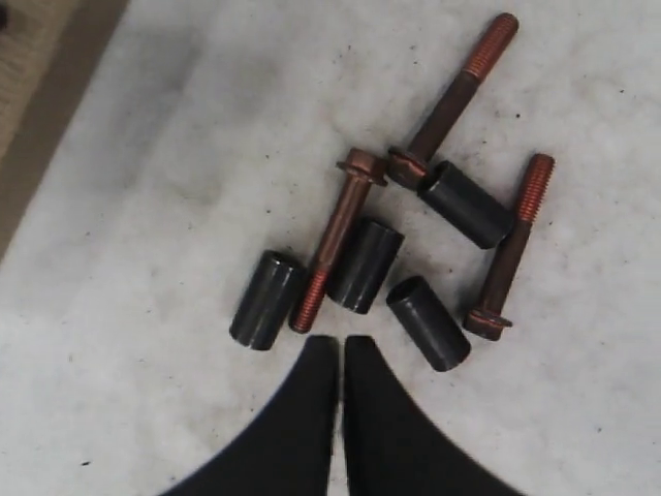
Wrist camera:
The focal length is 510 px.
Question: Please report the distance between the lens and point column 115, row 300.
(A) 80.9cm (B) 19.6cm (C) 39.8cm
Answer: (B) 19.6cm

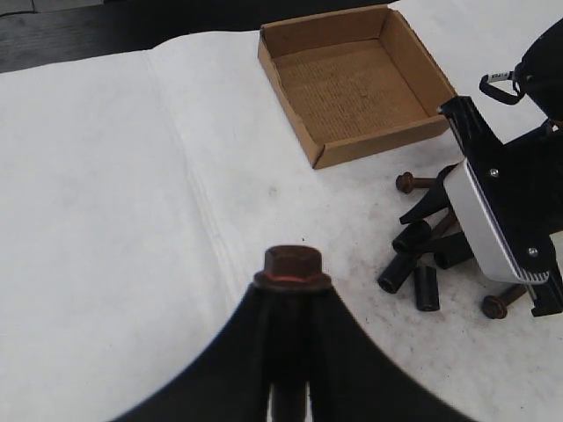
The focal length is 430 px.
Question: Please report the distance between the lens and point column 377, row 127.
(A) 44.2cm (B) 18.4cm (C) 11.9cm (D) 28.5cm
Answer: (A) 44.2cm

